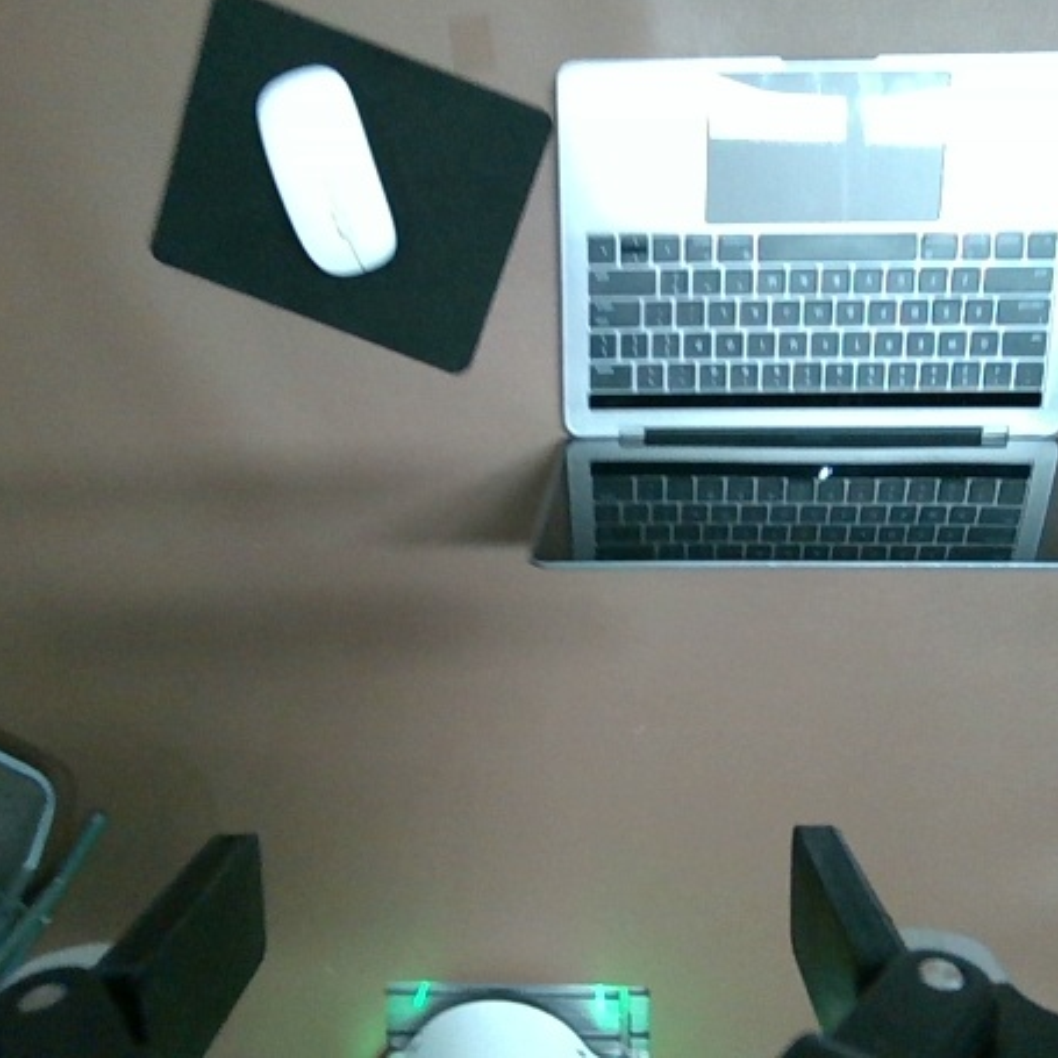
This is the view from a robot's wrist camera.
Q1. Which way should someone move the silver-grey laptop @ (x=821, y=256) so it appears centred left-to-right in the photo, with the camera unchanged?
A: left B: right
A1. A

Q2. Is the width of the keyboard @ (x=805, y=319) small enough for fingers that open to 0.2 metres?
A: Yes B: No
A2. A

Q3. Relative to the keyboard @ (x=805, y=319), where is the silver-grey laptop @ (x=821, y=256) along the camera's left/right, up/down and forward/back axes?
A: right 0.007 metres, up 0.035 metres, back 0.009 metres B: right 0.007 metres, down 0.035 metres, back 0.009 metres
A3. A

